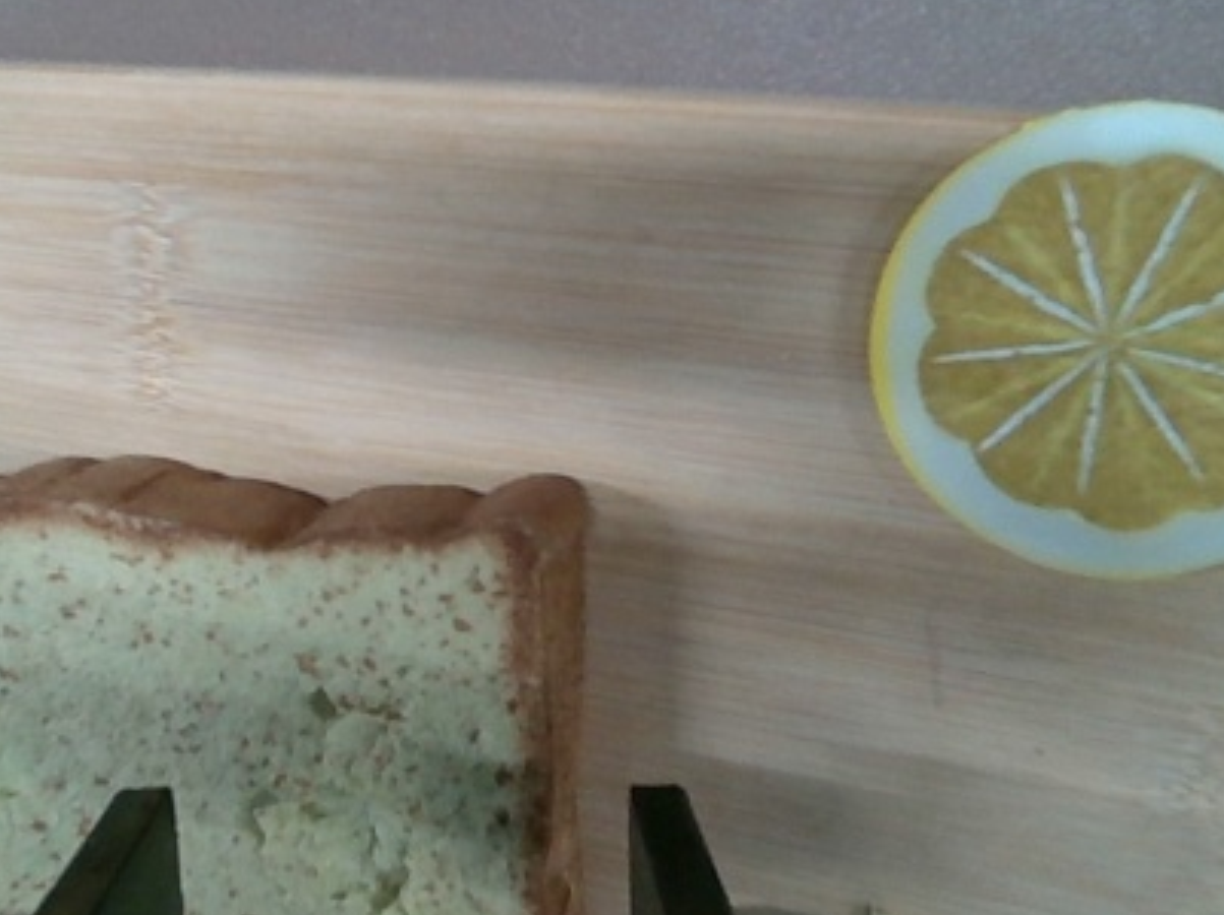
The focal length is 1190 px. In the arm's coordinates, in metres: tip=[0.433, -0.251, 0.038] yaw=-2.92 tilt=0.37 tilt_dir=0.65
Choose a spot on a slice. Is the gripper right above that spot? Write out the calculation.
Slice: pixel (346, 681)
Where the gripper would land: (431, 789)
Gap right in the image ~ -0.013 m
Gap up in the image ~ 0.015 m
Image right, in the arm's axes = (cos(yaw), sin(yaw)) = (cos(-2.92), sin(-2.92)) = (-0.976, -0.220)
Image up, in the arm's axes = (-sin(yaw), cos(yaw)) = (0.220, -0.976)
Move = gap right * image right + gap up * image up = -0.013 * (-0.976, -0.220) + 0.015 * (0.220, -0.976) = (0.016, -0.012) m
New position = tip + move = (0.433, -0.251) + (0.016, -0.012) = (0.449, -0.263) m
Distance to move = sqrt(0.016**2 + (-0.012)**2) = 0.02000 m
Lined up (within 0.02 m)? 0.02000 >= 0.02, so no
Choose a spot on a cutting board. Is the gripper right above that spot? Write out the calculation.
Cutting board: pixel (328, 285)
Where the gripper would land: (431, 789)
Gap right in the image ~ -0.022 m
Gap up in the image ~ 0.072 m
Image right, in the arm's axes = (cos(yaw), sin(yaw)) = (cos(-2.92), sin(-2.92)) = (-0.976, -0.220)
Image up, in the arm's axes = (-sin(yaw), cos(yaw)) = (0.220, -0.976)
Move = gap right * image right + gap up * image up = -0.022 * (-0.976, -0.220) + 0.072 * (0.220, -0.976) = (0.037, -0.065) m
New position = tip + move = (0.433, -0.251) + (0.037, -0.065) = (0.470, -0.316) m
Distance to move = sqrt(0.037**2 + (-0.065)**2) = 0.075 m
Lined up (within 0.02 m)? 0.075 >= 0.02, so no
